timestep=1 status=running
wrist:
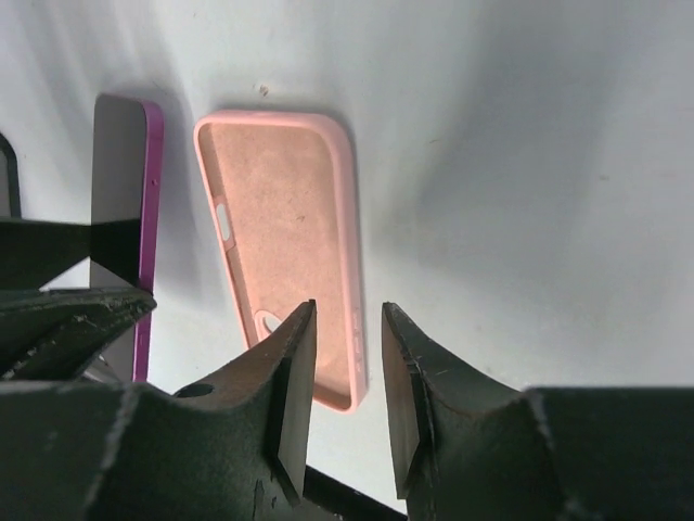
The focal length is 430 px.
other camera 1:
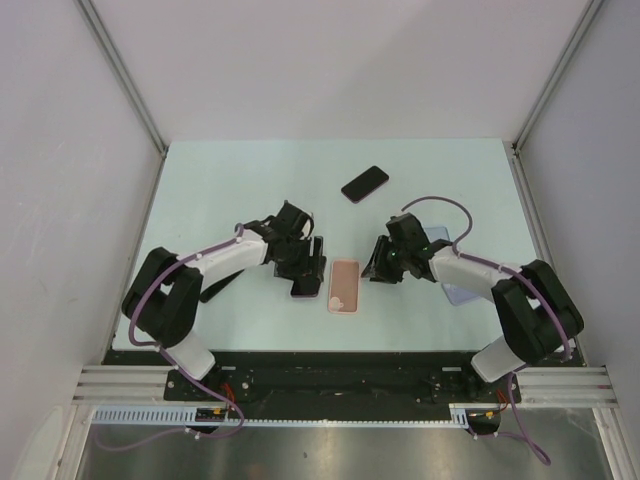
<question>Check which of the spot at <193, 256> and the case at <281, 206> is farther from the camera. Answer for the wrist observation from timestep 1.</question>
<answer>The spot at <193, 256>.</answer>
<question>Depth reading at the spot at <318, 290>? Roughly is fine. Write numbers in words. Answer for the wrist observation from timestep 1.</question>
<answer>Two hundred two millimetres.</answer>
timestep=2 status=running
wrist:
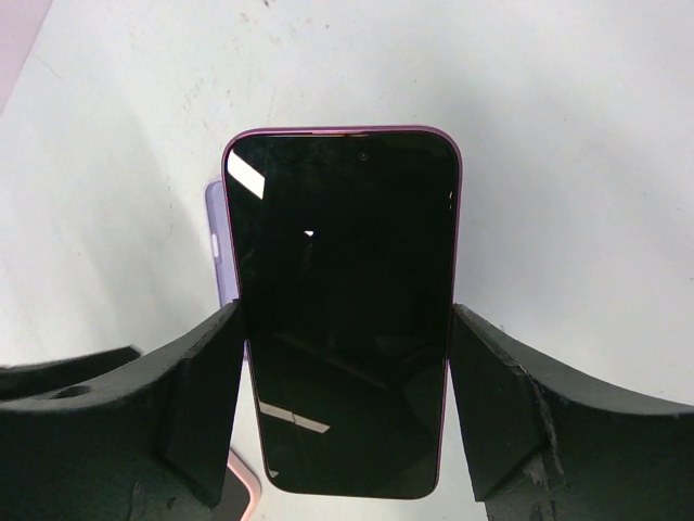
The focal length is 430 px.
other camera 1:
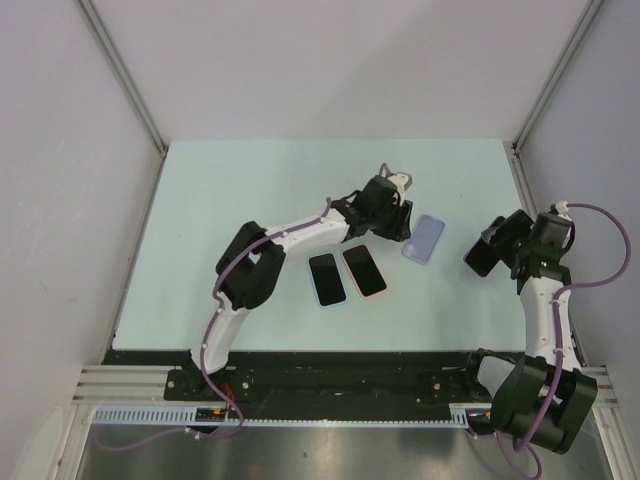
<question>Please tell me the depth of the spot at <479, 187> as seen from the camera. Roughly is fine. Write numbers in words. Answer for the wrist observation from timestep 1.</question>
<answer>One hundred thirty-nine millimetres.</answer>
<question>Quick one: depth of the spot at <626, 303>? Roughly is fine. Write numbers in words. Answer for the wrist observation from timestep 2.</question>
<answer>Two hundred thirteen millimetres.</answer>
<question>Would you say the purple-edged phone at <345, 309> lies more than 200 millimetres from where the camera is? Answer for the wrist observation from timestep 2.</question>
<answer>No.</answer>
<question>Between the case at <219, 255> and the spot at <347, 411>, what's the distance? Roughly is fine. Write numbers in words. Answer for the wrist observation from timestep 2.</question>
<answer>Two hundred thirty-nine millimetres.</answer>
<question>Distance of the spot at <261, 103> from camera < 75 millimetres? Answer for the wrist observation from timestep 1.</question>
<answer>No.</answer>
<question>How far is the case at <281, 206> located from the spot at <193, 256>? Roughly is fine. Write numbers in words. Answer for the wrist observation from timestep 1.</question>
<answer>Eighty-nine millimetres.</answer>
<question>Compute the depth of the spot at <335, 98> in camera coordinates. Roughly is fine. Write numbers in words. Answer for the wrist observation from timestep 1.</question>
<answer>One hundred fifty-two millimetres.</answer>
